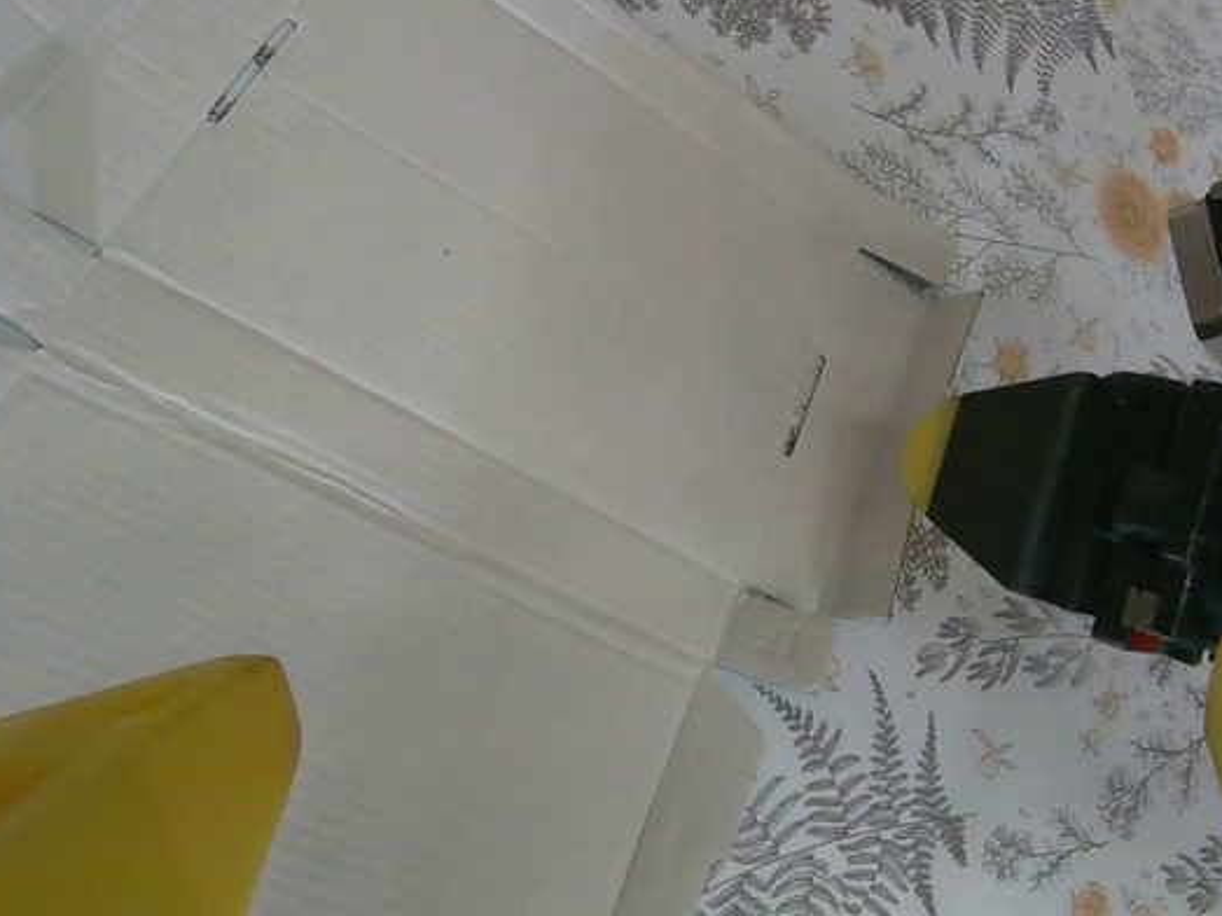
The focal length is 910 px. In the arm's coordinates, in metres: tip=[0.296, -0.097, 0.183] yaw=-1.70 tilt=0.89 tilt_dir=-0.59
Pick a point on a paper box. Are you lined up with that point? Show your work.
Paper box: at (431, 344)
Where the gripper would land if it went straight down: (427, 673)
Error right in the image ≈ -0.008 m
Error up in the image ≈ 0.088 m
Image right, in the arm's axes = (cos(yaw), sin(yaw)) = (cos(-1.70), sin(-1.70)) = (-0.129, -0.992)
Image up, in the arm's axes = (-sin(yaw), cos(yaw)) = (0.992, -0.129)
Move = error right × image right + error up × image up = -0.008 × (-0.129, -0.992) + 0.088 × (0.992, -0.129) = (0.088, -0.003) m
New position = tip + move = (0.296, -0.097) + (0.088, -0.003) = (0.384, -0.100) m
Length of the move = √(0.088² + (-0.003)²) = 0.088 m
Lined up (within 0.02 m)? 0.088 ≥ 0.02, so no
